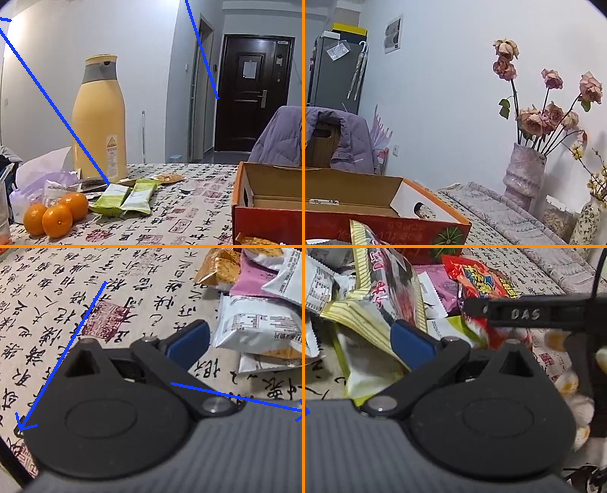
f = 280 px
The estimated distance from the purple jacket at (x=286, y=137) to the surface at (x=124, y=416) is 1.31 m.
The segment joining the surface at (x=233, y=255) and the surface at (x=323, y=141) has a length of 1.12 m.
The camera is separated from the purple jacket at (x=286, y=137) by 1.23 m.
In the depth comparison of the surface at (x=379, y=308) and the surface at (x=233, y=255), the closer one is the surface at (x=379, y=308).
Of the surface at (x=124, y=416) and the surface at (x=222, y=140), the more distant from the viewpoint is the surface at (x=222, y=140).
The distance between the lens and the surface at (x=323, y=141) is 1.26 m.
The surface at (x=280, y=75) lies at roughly 4.08 m from the camera.
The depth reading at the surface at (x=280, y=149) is 1.24 m.
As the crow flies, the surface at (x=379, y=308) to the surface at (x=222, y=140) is 4.95 m.
